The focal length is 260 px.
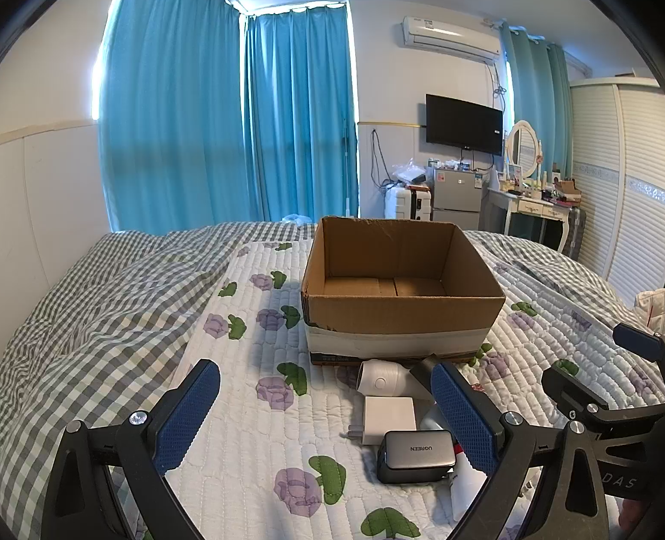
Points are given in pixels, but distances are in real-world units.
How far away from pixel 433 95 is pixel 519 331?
2103mm

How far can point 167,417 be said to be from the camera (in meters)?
0.057

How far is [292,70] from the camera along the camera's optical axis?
1.778 metres

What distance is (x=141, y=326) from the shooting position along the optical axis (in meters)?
0.221

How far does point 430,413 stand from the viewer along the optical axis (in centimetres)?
22.8

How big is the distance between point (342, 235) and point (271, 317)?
159 mm

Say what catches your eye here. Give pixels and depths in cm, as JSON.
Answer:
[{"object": "cardboard box", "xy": [399, 286], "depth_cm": 41.9}, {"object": "quilt", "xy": [249, 381], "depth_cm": 25.4}, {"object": "curtains", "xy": [231, 119], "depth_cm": 165.1}]

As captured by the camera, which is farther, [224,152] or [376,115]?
[376,115]

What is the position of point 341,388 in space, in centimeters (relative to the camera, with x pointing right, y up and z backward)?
(1.0, -13.0, -27.0)

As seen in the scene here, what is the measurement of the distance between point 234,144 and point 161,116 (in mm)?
847

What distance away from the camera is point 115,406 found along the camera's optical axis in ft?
0.408

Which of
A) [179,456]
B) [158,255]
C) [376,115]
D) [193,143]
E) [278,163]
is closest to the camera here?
[179,456]

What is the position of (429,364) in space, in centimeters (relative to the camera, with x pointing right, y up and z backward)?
(10.2, -9.6, -24.9)

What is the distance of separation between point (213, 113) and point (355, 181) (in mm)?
1258

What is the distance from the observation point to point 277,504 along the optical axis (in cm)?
13.7

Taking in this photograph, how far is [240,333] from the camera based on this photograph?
0.307m

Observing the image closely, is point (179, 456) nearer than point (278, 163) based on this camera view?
Yes

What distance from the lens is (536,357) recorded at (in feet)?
0.831
